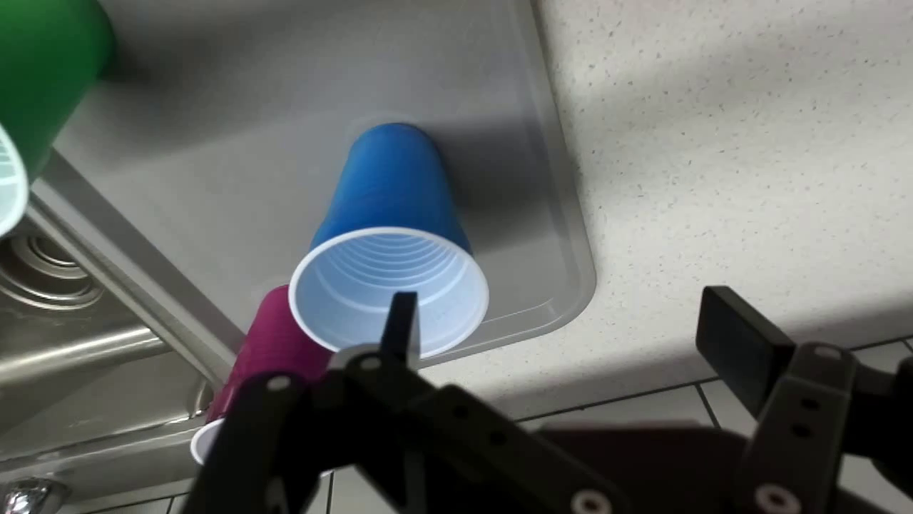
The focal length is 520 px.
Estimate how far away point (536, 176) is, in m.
0.348
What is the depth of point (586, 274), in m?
0.395
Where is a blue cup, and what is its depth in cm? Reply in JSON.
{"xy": [340, 288], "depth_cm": 28.2}
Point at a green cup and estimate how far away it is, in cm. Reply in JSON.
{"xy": [55, 31], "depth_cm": 22.4}
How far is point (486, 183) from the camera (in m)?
0.349
